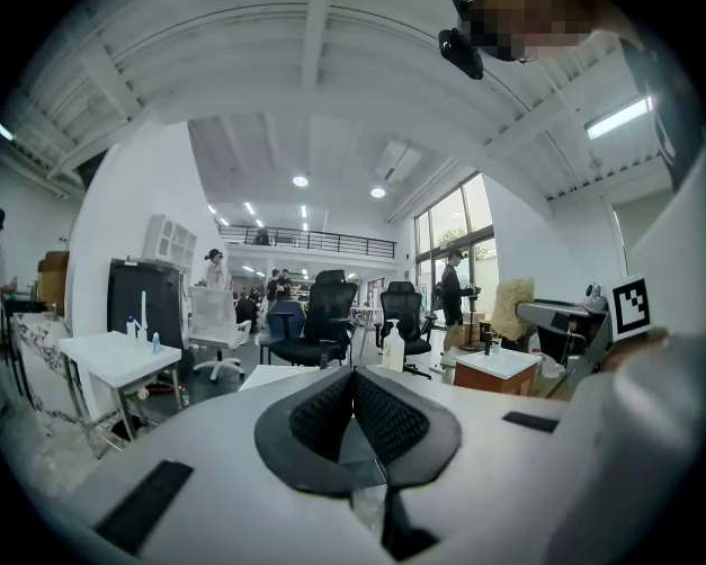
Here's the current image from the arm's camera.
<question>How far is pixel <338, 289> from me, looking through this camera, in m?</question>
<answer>The camera is 1.61 metres from pixel <338, 289>.</answer>
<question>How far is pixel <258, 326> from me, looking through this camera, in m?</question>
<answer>The camera is 3.60 metres from pixel <258, 326>.</answer>
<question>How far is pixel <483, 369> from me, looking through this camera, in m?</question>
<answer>The camera is 0.85 metres from pixel <483, 369>.</answer>
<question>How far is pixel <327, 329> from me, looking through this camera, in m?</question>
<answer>The camera is 1.54 metres from pixel <327, 329>.</answer>
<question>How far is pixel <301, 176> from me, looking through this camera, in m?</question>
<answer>The camera is 4.73 metres from pixel <301, 176>.</answer>
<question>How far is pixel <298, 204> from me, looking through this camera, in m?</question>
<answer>The camera is 5.53 metres from pixel <298, 204>.</answer>
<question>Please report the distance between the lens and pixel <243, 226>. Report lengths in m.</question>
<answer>Roughly 5.50 metres from the viewpoint.</answer>
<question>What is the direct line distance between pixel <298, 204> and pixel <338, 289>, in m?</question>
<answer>Looks like 5.14 metres.</answer>
